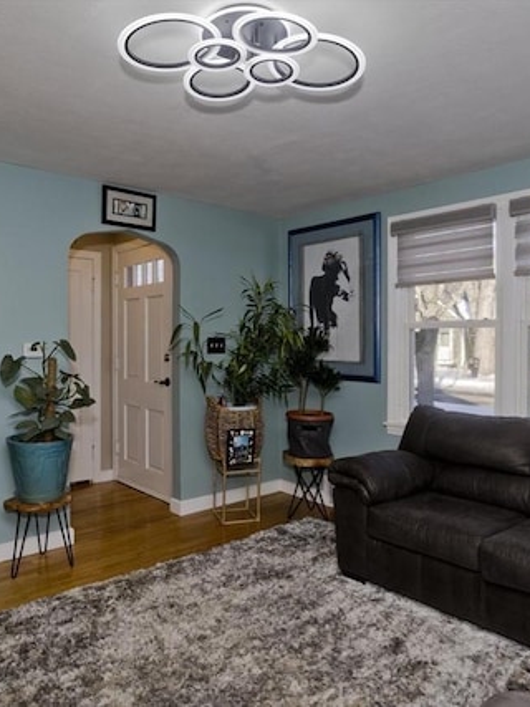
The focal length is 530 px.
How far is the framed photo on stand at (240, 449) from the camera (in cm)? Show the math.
Opposite edges: (240, 428), (240, 469)
True size ≈ 30.8 cm
Apparent size = 469 - 428 = 41 px
Depth = focal length * true size / apparent size = 530 * 30.8 / 41 = 398.1 cm
